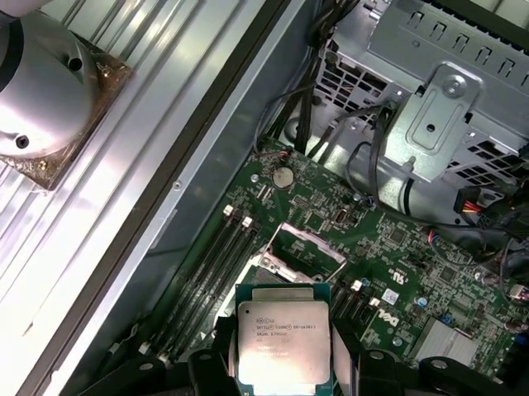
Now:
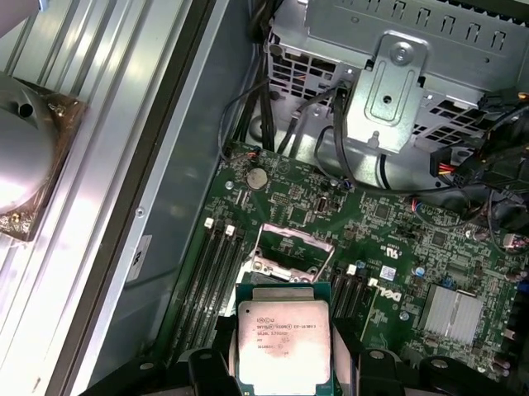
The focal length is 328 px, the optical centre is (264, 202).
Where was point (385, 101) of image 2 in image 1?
[428, 129]
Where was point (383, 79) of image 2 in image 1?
[430, 107]
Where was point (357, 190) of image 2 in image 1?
[378, 209]
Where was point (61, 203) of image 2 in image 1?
[88, 160]
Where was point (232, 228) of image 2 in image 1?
[250, 220]
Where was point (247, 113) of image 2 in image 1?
[286, 112]
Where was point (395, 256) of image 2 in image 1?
[401, 282]
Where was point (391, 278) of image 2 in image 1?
[392, 302]
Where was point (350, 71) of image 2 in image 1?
[399, 93]
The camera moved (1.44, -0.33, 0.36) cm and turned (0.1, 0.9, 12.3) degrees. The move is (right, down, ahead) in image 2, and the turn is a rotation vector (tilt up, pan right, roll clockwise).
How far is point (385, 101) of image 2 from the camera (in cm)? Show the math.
In image 1: (428, 129)
Lens distortion: small
Without the rotation = (428, 129) rotated by (-0.1, -0.9, -12.3) degrees = (403, 98)
Disparity in x = 403 - 385 = 18 px
Pixels from centre = 403 - 264 = 139 px
Depth = (focal length · move right - pixels from centre · move ahead) / disparity = (328 · 1.44 - 139 · 0.36) / 18 = (472.32 - 50.04) / 18 = 422.28 / 18 = 23.5 cm
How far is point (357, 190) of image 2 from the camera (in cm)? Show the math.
In image 1: (378, 209)
Lens distortion: small
Without the rotation = (378, 209) rotated by (-0.1, -0.9, -12.3) degrees = (371, 186)
Disparity in x = 371 - 357 = 14 px
Pixels from centre = 371 - 264 = 107 px
Depth = (focal length · move right - pixels from centre · move ahead) / disparity = (328 · 1.44 - 107 · 0.36) / 14 = (472.32 - 38.52) / 14 = 433.8 / 14 = 31.0 cm
